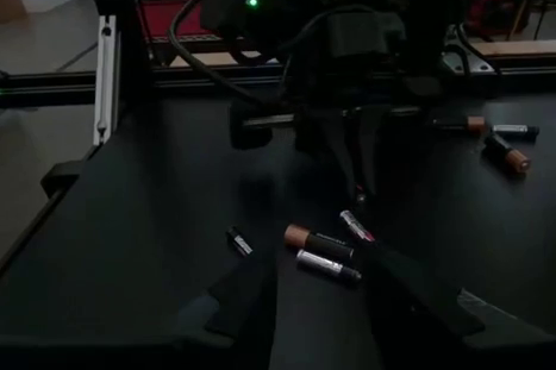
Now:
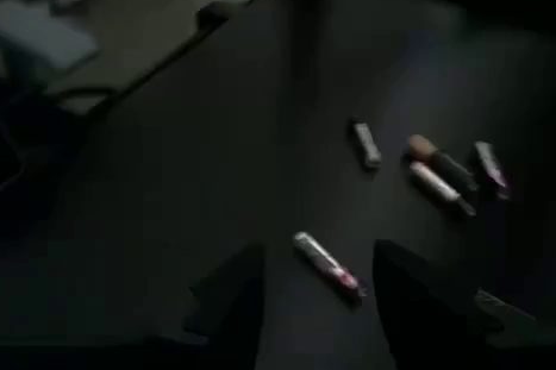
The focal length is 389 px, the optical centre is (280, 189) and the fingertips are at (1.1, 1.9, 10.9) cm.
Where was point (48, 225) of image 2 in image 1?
out of view
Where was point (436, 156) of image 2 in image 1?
[310, 238]
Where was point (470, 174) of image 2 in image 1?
[343, 243]
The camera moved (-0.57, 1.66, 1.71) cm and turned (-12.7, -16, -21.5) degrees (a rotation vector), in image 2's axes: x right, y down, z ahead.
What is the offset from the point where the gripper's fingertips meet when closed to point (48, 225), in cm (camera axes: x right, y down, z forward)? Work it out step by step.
Match in image 1: out of view, so can't triangulate
Depth ≈ 21.4 cm
Right of the camera = (x - centre x) * depth / focal length = (48 - 280) * 21.4 / 389 = -12.8 cm
Down from the camera = (y - centre y) * depth / focal length = (225 - 189) * 21.4 / 389 = 2.0 cm
Offset = (right, down, depth) - fingertips = (-12.8, 2.0, 21.4) - (1.1, 1.9, 10.9) = (-13.9, 0.1, 10.5) cm
Would the fingertips close on that exact spot? no
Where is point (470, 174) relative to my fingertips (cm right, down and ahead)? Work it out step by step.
Match in image 1: (343, 243)
Lens distortion: small
With the camera's turn undone = (343, 243) rotated by (12.7, 16, 21.5) degrees = (449, 201)
Shift in y = 201 - 174 = 27 px
Pixels from centre = 201 - 189 = 12 px
Depth = (focal length * move down - pixels from centre * move ahead) / shift = (389 * 1.66 - 12 * 1.71) / 27 = (645.74 - 20.52) / 27 = 625.22 / 27 = 23.2 cm
Right of the camera = (x - centre x) * depth / focal length = (470 - 280) * 23.2 / 389 = 11.3 cm
Down from the camera = (y - centre y) * depth / focal length = (174 - 189) * 23.2 / 389 = -0.9 cm
Offset = (right, down, depth) - fingertips = (11.3, -0.9, 23.2) - (1.1, 1.9, 10.9) = (10.2, -2.8, 12.3) cm
Would the fingertips close on that exact spot? no
